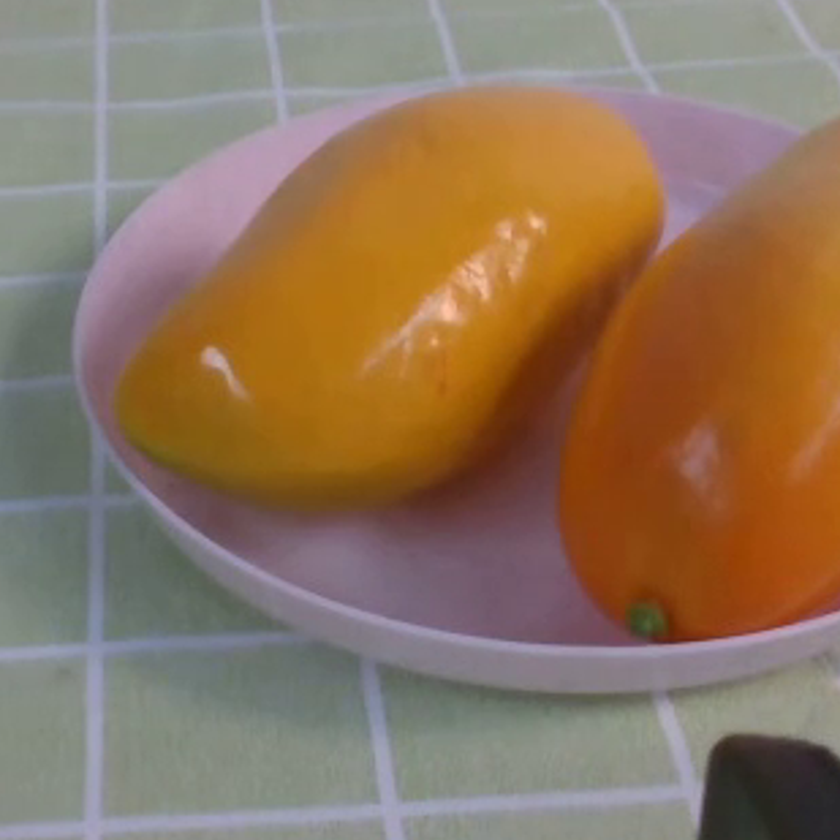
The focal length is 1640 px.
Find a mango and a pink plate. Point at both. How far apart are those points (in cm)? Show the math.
Mango: at (425, 278), depth ≈ 27.7 cm
Pink plate: at (449, 585), depth ≈ 29.0 cm
Offset in the image plane ≈ 5.3 cm
Depth offset = 29.0 - 27.7 = 1.3 cm
Straight-line distance = sqrt(offset in the image plane^2 + depth offset^2) = sqrt(5.3^2 + 1.3^2) = 5.5 cm
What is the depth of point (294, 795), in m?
0.26
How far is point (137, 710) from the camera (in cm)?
27.4
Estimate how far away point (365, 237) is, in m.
0.28
